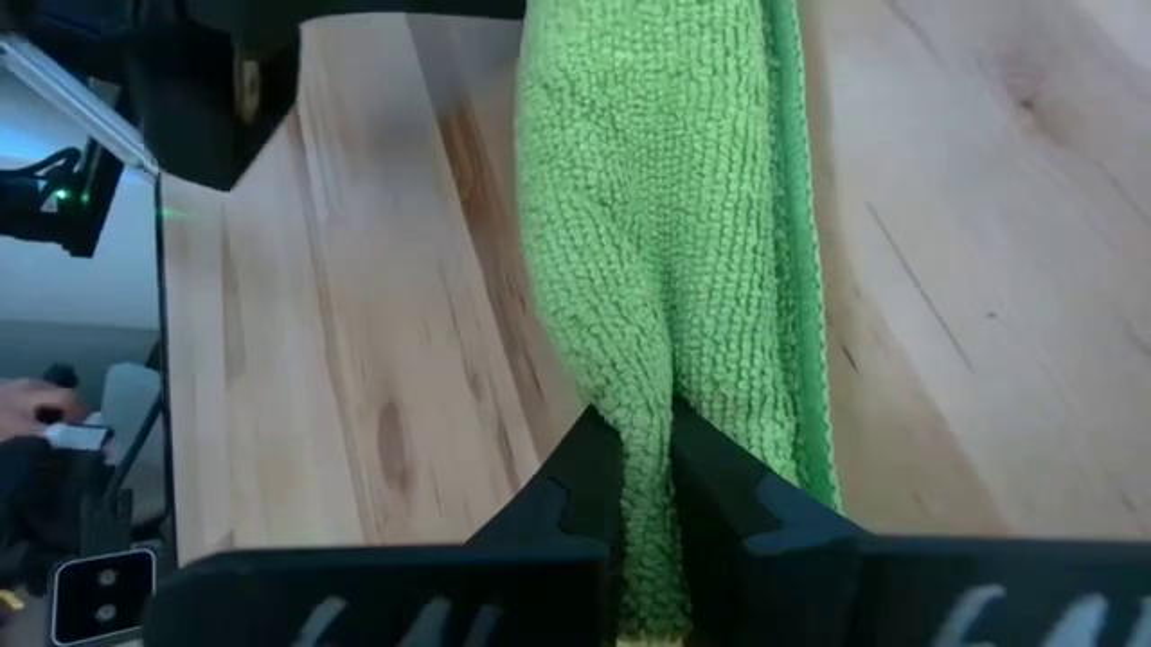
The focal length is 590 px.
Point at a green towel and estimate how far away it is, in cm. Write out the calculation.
Location: (673, 250)
Edges: (547, 323), (821, 299)
Apparent size = sqrt((821 - 547)**2 + (323 - 299)**2) = 275 px
Physical size ~ 4.7 cm
Depth = focal length * physical size / apparent size = 590 * 4.7 / 275 = 10.1 cm
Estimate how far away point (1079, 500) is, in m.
0.072
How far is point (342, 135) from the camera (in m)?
0.222
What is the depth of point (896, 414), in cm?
8.7
